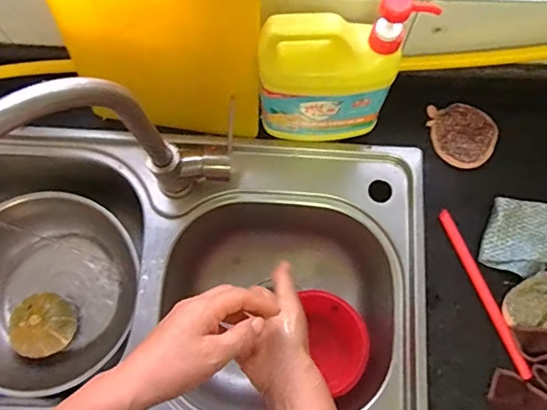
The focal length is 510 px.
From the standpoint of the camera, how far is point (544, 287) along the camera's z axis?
61.3cm

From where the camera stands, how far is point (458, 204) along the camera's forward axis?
66.3cm

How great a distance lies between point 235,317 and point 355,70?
0.897 feet

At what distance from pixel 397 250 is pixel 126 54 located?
41.2cm

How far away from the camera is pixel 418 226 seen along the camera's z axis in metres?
0.647

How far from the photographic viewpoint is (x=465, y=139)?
67.2 cm

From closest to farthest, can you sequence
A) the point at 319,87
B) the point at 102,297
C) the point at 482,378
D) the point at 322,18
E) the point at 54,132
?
1. the point at 322,18
2. the point at 319,87
3. the point at 482,378
4. the point at 54,132
5. the point at 102,297

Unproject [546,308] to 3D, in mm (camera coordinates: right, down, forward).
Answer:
(325, 123, 611)

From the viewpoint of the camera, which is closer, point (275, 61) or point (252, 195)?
point (275, 61)

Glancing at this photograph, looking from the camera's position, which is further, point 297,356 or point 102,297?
point 102,297

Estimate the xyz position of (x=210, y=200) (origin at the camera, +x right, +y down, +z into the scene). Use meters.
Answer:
(-0.083, -0.006, 0.675)

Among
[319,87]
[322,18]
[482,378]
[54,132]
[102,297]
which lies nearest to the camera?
[322,18]

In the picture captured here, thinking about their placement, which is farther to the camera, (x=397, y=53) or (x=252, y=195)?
(x=252, y=195)

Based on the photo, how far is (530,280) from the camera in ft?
2.022

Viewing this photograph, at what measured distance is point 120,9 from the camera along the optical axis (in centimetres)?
53.7

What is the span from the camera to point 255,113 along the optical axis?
0.647 m

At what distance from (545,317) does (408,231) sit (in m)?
0.186

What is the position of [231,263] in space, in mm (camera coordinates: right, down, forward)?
(-64, 90, 794)

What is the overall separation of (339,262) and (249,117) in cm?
27.4

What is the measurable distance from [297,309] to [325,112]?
0.728 feet

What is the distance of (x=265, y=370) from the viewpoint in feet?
1.693

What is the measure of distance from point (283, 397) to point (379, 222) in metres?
0.273

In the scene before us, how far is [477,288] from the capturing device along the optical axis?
0.624 m
